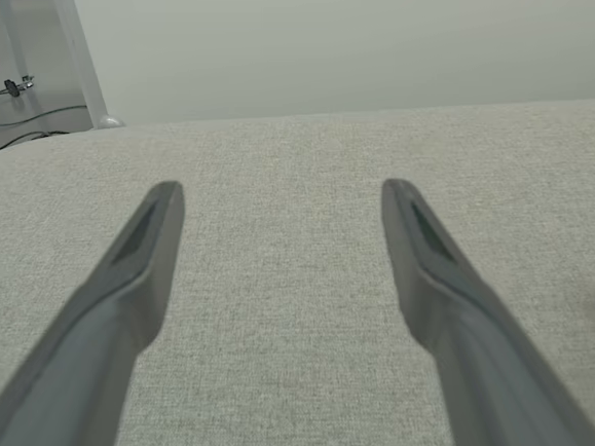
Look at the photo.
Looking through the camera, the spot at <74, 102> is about 136.5 cm away.
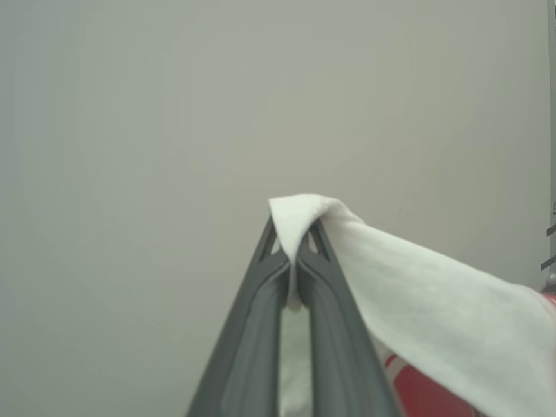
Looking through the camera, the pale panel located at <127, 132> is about 35.6 cm away.
